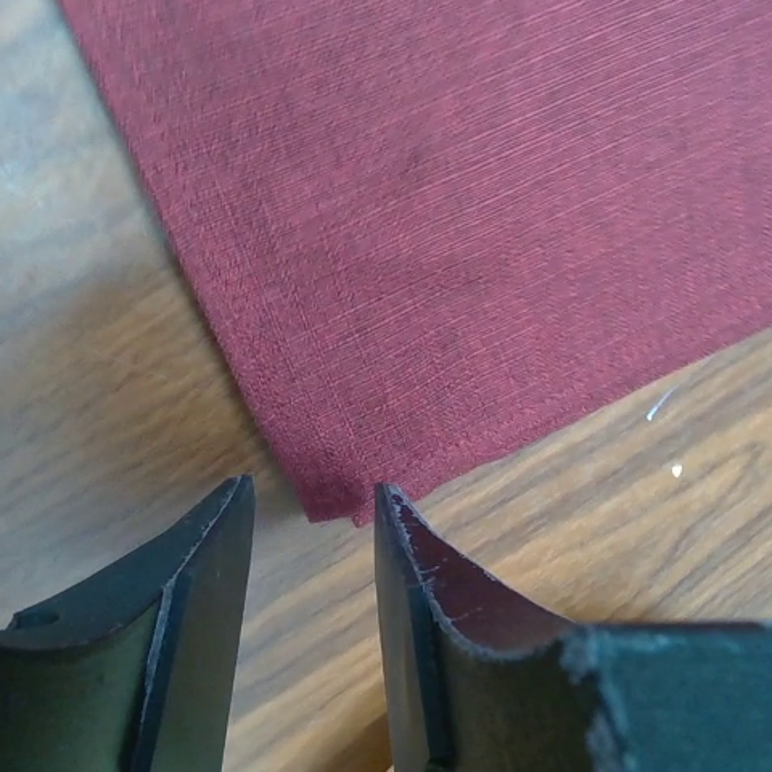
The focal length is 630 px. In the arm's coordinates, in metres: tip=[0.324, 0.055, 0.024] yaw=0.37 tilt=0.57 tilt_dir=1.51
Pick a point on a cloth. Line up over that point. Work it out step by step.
Cloth: at (459, 221)
Going straight down, the gripper lands at: (302, 473)
Error right in the picture ≈ 0.039 m
Error up in the picture ≈ 0.061 m
Picture right, in the arm's axes = (cos(yaw), sin(yaw)) = (cos(0.37), sin(0.37)) = (0.932, 0.362)
Picture up, in the arm's axes = (-sin(yaw), cos(yaw)) = (-0.362, 0.932)
Move = error right × picture right + error up × picture up = 0.039 × (0.932, 0.362) + 0.061 × (-0.362, 0.932) = (0.014, 0.071) m
Target = tip + move = (0.324, 0.055) + (0.014, 0.071) = (0.338, 0.126) m
Length of the move = √(0.014² + 0.071²) = 0.072 m
Lined up before moving (within 0.02 m)? 0.072 ≥ 0.02, so no
